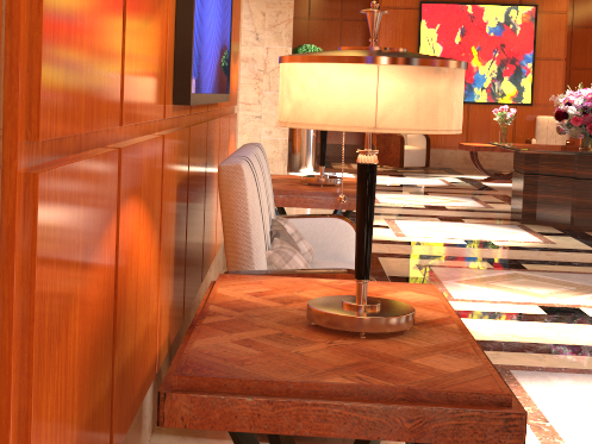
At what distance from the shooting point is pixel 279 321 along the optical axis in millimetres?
2683

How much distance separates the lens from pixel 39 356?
172 centimetres

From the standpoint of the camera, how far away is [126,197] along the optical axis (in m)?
2.54

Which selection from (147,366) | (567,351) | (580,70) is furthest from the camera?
(580,70)

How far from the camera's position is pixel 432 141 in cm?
1856

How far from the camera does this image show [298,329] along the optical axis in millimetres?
2614

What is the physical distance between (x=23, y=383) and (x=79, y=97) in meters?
0.55

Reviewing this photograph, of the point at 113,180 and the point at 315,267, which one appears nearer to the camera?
the point at 113,180

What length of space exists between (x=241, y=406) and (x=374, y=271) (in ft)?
16.9

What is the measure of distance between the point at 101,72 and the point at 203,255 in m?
2.80

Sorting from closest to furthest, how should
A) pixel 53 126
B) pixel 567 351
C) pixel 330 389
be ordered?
1. pixel 53 126
2. pixel 330 389
3. pixel 567 351

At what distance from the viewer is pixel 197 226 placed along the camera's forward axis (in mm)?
4500

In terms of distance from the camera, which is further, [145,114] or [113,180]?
[145,114]

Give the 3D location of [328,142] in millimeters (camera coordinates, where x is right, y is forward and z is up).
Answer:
(626, 20775, 1572)

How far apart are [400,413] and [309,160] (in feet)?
46.0

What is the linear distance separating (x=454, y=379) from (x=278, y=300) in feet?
2.71

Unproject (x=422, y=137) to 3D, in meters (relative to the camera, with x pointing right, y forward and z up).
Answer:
(2.11, 17.88, 1.43)

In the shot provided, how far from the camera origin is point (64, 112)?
1.81 metres

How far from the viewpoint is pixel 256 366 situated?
224 cm

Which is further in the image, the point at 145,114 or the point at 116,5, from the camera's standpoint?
the point at 145,114

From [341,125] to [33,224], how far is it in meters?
0.94

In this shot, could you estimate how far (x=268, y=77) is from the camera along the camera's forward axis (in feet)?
45.2

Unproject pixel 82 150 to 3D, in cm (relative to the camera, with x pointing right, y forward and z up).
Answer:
(-43, 209, 14)
